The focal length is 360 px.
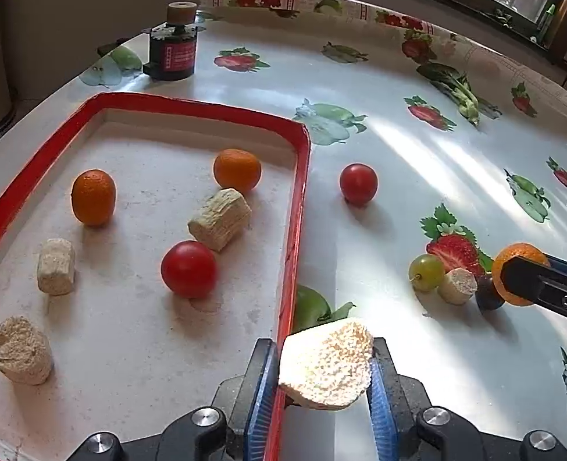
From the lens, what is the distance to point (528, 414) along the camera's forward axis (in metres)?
0.183

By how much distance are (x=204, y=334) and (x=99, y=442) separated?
0.414 feet

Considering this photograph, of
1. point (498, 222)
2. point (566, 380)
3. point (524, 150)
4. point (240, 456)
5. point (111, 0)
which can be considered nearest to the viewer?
point (240, 456)

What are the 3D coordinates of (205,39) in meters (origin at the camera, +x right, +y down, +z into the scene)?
(-0.127, -0.297, 0.495)

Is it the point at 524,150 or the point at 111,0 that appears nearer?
the point at 524,150

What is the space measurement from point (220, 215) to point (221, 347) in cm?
8.0

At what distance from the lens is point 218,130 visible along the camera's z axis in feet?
1.028

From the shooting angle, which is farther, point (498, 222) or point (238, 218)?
point (498, 222)

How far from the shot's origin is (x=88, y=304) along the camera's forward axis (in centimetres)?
18.8

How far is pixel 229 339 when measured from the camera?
7.59 inches

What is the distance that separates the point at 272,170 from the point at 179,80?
20.0cm

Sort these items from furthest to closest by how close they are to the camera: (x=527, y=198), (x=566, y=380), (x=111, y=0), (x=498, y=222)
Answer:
(x=111, y=0)
(x=527, y=198)
(x=498, y=222)
(x=566, y=380)

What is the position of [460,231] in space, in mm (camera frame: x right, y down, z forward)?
(158, -1, 295)

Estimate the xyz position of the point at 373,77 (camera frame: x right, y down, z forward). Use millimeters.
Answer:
(131, -236, 500)

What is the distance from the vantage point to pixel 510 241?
0.303 metres

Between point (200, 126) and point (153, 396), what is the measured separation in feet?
0.764

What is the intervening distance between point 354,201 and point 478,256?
0.399ft

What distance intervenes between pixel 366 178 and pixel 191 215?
0.450ft

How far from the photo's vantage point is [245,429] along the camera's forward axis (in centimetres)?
7.4

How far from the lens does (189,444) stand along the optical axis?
68 mm

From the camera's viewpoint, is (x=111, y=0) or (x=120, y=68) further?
(x=111, y=0)

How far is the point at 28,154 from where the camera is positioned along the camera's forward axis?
0.838ft

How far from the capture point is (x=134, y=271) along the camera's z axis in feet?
0.689
